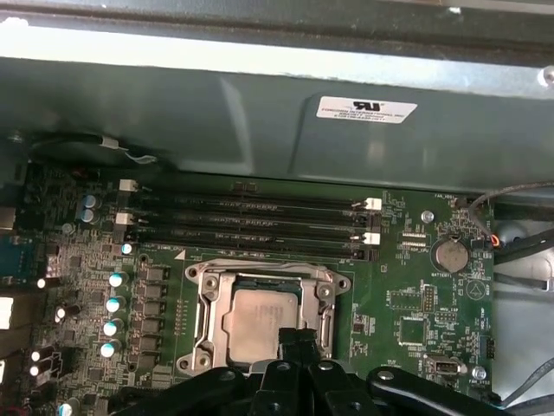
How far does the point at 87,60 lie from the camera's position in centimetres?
7.3

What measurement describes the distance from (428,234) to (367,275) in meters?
0.048

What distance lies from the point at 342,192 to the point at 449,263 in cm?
7.9

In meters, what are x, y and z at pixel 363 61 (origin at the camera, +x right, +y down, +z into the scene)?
(0.019, -0.032, 0.073)

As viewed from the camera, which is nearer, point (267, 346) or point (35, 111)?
point (35, 111)

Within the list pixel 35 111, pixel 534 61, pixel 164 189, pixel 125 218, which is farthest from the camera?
pixel 164 189

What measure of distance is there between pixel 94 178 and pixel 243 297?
0.123 metres

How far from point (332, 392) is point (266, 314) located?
11.4 centimetres

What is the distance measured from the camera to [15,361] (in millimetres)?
201

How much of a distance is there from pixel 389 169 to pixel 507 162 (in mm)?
54

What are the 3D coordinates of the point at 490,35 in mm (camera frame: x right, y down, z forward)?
(46, -38, 73)

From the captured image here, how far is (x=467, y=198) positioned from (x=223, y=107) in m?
0.176

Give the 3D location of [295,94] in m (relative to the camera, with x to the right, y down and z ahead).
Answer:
(0.006, -0.036, 0.104)

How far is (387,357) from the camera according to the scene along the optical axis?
211mm

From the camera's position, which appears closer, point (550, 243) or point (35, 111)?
point (35, 111)

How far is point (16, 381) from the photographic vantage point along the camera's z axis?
0.204m

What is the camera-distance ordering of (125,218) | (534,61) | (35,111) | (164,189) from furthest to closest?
(164,189), (125,218), (35,111), (534,61)

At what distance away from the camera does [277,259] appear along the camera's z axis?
216 mm

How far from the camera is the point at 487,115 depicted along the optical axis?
10.9 cm

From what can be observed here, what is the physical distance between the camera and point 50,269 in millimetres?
214

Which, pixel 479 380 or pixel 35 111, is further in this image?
pixel 479 380

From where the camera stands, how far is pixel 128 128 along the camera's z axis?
158 mm

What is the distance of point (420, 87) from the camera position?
0.073 metres
